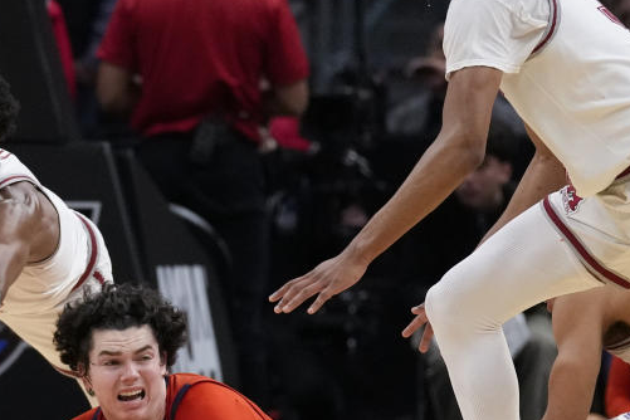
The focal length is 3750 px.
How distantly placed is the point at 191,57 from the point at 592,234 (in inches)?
295

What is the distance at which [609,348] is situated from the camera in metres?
11.4

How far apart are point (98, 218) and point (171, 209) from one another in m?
1.31

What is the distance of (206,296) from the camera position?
16.6 metres

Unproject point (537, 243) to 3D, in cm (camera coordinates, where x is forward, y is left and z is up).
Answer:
(1009, -60, -9)

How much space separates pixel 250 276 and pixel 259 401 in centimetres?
63

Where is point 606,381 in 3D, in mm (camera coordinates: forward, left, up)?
(16309, -1269, -747)

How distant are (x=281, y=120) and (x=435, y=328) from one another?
922 centimetres

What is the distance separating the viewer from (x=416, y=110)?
20723 millimetres

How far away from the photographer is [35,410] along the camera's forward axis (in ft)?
50.2

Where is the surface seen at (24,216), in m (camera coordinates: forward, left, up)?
(11.48, 0.89, -0.02)

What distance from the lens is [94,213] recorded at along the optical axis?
599 inches

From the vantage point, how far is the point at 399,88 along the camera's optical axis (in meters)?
22.1

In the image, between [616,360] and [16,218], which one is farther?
[616,360]

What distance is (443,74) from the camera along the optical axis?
19427 mm

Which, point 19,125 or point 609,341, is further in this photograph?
point 19,125

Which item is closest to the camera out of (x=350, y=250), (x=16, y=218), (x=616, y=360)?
(x=350, y=250)

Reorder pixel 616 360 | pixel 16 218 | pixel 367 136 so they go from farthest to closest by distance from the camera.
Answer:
pixel 367 136 → pixel 616 360 → pixel 16 218

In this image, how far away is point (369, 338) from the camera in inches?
709

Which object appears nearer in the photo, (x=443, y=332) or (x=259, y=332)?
(x=443, y=332)

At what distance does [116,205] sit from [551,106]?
5.37 meters

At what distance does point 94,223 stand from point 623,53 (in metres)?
5.48

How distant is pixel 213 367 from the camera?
16.2 metres
